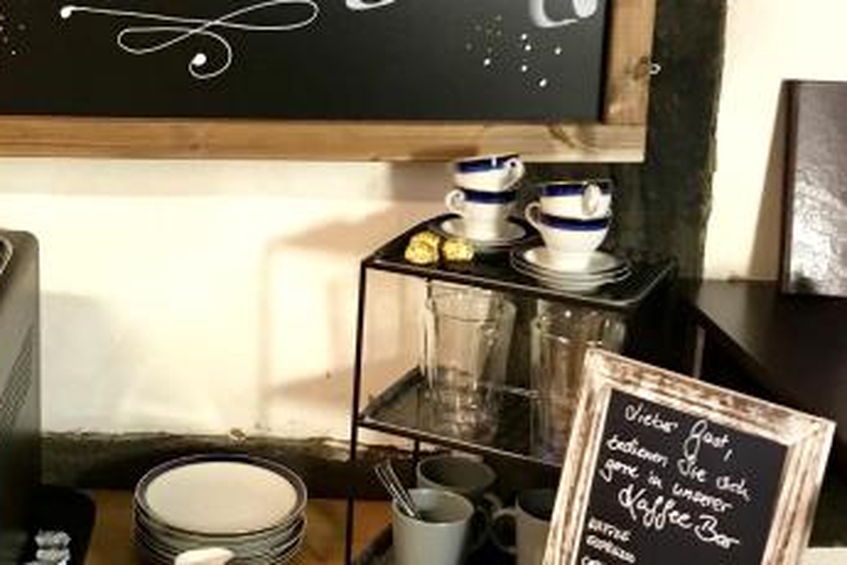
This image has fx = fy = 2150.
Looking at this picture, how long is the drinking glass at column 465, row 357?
0.5 ft
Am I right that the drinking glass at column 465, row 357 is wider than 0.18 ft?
Yes
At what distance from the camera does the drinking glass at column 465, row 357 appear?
6.8 ft
